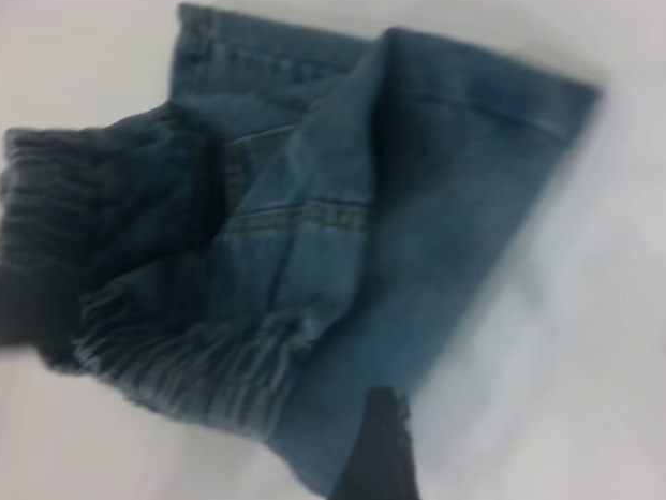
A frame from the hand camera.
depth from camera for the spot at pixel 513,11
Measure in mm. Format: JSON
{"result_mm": 260}

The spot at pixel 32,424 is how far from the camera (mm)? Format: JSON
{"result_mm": 546}

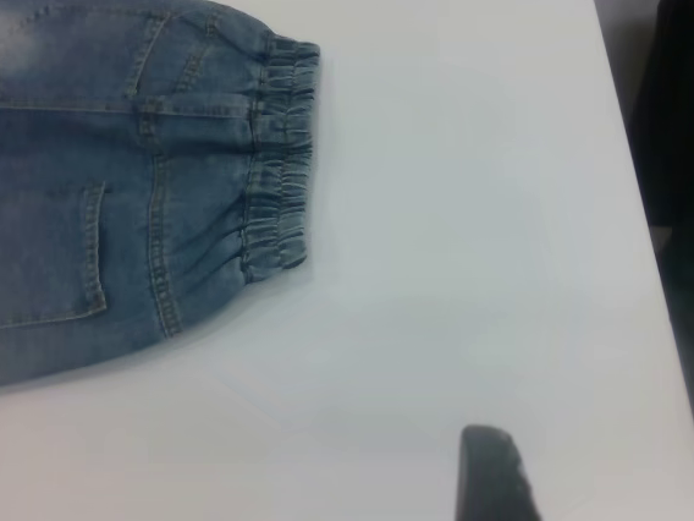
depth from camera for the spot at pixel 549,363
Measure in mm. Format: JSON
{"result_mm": 430}

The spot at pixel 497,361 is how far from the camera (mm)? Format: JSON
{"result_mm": 432}

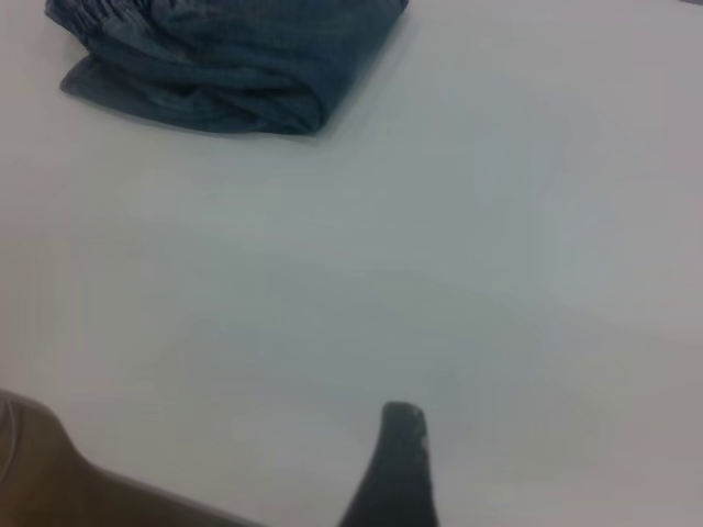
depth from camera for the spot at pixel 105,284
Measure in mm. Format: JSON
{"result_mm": 463}

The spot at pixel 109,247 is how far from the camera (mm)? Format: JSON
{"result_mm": 479}

